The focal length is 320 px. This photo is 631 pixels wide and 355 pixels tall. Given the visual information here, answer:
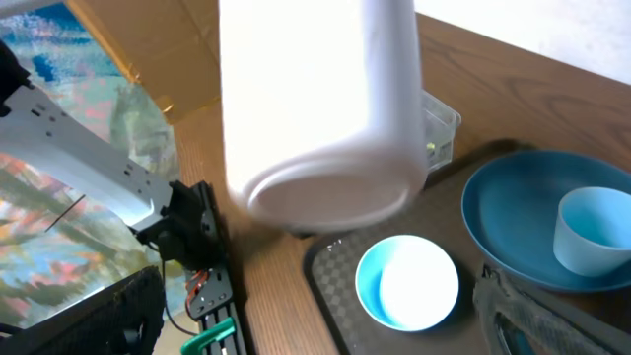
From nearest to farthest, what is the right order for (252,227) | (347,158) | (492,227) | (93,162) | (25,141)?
(347,158) → (25,141) → (93,162) → (492,227) → (252,227)

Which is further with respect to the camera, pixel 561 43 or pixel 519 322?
pixel 561 43

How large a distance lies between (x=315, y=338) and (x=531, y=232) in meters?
0.318

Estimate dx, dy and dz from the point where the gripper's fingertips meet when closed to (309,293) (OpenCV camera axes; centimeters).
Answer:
(-0.5, 13.2, 35.8)

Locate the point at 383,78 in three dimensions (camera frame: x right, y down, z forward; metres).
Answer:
(0.018, -0.025, 0.082)

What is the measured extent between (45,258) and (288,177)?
1366 mm

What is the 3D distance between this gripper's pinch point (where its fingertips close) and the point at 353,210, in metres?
0.028

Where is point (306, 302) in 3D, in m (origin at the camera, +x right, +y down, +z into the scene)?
(-0.009, 0.181, 0.457)

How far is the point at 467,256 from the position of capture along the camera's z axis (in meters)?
0.426

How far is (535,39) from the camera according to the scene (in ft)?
2.133

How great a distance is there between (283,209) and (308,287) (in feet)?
1.287

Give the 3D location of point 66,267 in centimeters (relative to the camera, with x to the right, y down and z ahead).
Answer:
(-87.1, 32.5, 112.1)

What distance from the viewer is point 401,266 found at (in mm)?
436

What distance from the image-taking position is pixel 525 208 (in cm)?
44.0

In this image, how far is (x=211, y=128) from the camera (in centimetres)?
86.8

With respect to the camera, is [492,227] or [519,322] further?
[492,227]

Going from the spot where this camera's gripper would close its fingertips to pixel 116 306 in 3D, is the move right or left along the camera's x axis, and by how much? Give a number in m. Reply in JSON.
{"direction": "left", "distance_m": 0.046}

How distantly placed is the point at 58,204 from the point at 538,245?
4.013 ft

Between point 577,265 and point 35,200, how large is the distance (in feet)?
4.181

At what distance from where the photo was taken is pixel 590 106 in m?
0.531

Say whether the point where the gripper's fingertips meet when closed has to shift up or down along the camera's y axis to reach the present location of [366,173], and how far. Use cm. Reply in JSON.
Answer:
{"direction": "up", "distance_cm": 3.6}

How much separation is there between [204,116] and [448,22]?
2.377 ft

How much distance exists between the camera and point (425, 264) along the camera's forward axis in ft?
1.364

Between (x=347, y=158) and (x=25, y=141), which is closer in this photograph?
(x=347, y=158)

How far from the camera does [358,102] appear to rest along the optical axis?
78 millimetres

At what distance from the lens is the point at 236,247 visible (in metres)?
0.564

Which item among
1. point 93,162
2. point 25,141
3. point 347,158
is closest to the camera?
point 347,158
